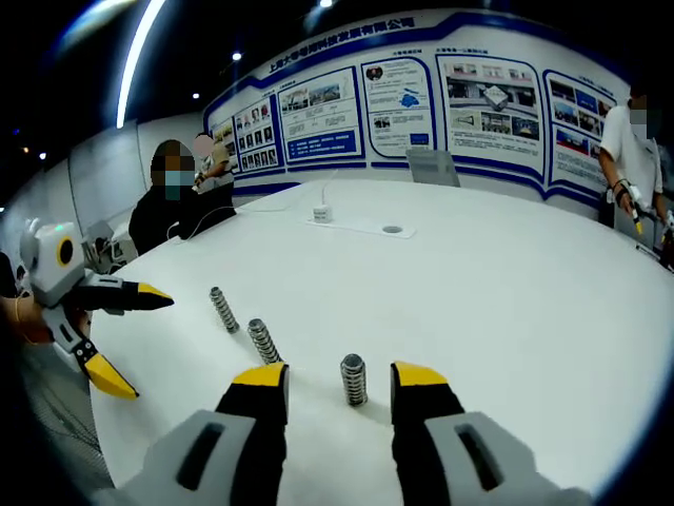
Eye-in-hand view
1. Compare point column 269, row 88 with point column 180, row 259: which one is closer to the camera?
Pretty sure it's point column 180, row 259.
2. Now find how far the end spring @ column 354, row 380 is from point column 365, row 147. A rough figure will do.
2.37 m
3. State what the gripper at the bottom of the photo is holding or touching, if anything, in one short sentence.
The gripper's fingers are open on either side of a metal spring, and it doesn't appear to be gripping anything.
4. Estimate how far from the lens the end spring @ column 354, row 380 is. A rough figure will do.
Close to 0.12 m.
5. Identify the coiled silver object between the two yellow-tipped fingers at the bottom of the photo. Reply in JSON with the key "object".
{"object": "metal spring"}
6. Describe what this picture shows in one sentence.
A gripper with yellow-tipped fingers is over a white table with three metal springs on it, while another gripper is at the left and people stand or sit around the table in front of a wall of blue and white display panels.
